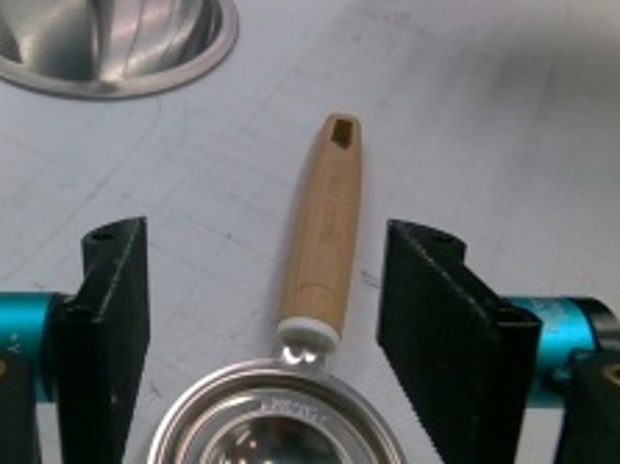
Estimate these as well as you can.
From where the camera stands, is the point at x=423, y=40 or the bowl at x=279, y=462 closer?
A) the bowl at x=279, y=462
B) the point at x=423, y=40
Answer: A
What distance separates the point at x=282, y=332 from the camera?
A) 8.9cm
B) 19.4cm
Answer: B
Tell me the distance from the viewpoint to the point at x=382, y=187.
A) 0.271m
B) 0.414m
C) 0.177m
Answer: A
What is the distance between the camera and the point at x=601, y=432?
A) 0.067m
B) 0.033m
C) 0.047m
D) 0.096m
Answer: A
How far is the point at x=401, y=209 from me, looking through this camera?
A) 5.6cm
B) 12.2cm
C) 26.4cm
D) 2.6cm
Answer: C
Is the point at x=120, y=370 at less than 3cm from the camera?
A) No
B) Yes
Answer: A
